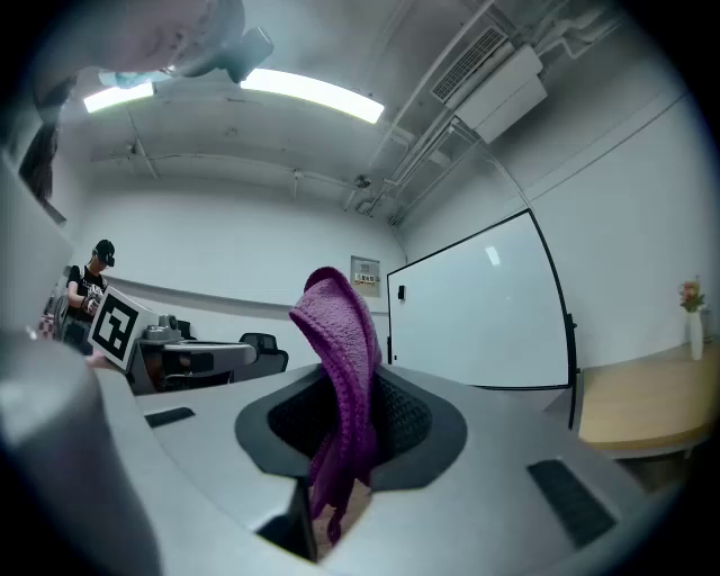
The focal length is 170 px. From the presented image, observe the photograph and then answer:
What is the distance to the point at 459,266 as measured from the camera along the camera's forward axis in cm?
98.5

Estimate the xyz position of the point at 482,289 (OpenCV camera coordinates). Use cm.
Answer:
(73.2, 5.4, 83.4)

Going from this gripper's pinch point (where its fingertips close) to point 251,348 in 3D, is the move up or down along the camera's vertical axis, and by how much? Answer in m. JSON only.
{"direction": "down", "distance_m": 0.024}

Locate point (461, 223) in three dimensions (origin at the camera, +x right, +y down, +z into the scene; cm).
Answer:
(124.6, -66.0, 171.5)

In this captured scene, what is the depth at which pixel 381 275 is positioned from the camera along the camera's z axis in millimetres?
2408

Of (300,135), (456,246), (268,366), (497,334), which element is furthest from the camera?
(300,135)

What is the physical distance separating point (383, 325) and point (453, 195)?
1.920 metres

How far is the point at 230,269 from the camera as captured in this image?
1654mm

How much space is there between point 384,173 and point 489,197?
142.7 centimetres

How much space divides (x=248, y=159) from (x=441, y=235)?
8.451 ft

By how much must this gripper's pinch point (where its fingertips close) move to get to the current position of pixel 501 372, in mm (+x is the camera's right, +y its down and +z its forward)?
(760, 422, 535)

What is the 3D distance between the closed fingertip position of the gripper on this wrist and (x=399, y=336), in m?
1.324

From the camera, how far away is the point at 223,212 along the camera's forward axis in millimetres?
1761

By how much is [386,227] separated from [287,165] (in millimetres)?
1751

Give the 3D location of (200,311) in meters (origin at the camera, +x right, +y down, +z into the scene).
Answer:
(-1.693, 0.341, 1.478)

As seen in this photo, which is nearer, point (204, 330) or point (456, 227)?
point (204, 330)

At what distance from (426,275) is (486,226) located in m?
0.989

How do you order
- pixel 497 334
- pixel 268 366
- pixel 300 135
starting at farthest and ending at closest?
pixel 300 135 > pixel 268 366 > pixel 497 334

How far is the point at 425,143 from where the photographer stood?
5.037 feet

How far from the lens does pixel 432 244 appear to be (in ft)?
6.948

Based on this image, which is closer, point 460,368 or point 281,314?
point 460,368

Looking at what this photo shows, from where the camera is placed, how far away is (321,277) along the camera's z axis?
0.371 feet

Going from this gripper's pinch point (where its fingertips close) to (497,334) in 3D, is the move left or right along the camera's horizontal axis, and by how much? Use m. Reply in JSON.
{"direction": "right", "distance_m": 0.762}

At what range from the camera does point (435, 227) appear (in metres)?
2.072

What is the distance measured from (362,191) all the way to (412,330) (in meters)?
1.932

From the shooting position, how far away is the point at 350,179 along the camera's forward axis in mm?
2194
